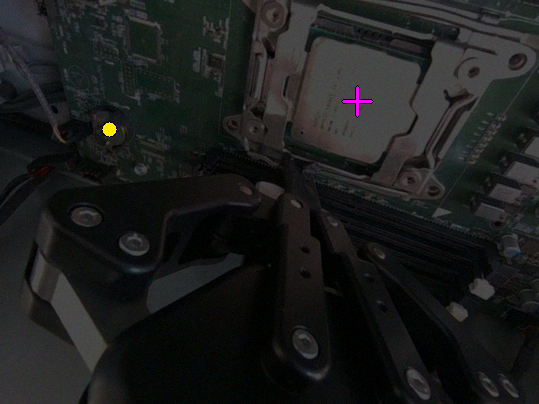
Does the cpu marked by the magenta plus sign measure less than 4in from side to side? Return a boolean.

True

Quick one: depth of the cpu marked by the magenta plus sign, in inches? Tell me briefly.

4.9in from the camera.

